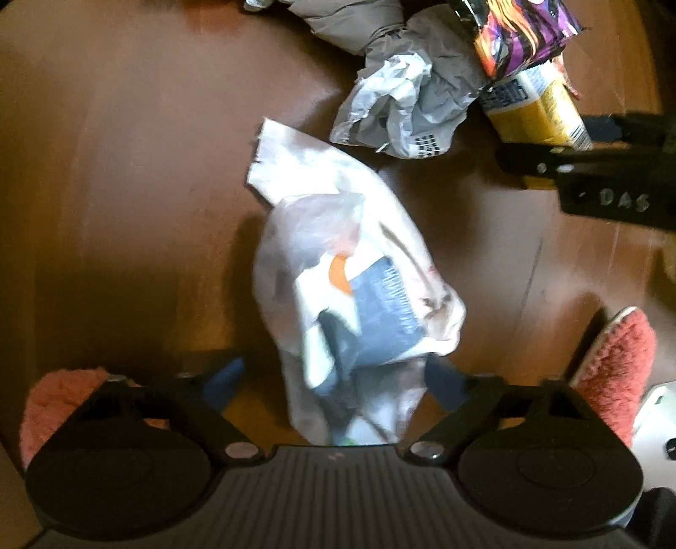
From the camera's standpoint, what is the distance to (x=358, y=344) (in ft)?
0.35

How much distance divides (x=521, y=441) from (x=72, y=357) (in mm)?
192

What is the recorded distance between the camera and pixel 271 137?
0.13 meters

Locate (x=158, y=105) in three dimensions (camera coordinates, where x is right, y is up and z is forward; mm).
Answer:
(-79, 79, 109)

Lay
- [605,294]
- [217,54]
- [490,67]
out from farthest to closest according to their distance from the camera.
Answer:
[605,294] → [217,54] → [490,67]

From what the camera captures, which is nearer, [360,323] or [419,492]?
[419,492]

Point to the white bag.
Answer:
(355, 291)

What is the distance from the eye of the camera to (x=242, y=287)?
14.0 cm

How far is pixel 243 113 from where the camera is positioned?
12.1 cm

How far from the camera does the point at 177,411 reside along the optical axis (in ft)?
0.24

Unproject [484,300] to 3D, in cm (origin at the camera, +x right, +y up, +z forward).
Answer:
(9.5, -1.2, 18.4)

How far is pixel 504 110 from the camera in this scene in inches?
5.49

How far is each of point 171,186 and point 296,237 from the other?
66 millimetres

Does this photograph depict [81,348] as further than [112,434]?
Yes

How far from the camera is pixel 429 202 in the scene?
0.515 ft

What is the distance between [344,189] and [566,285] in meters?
0.21

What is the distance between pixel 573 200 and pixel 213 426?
0.512ft

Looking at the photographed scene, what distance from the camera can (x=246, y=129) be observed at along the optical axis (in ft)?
0.40
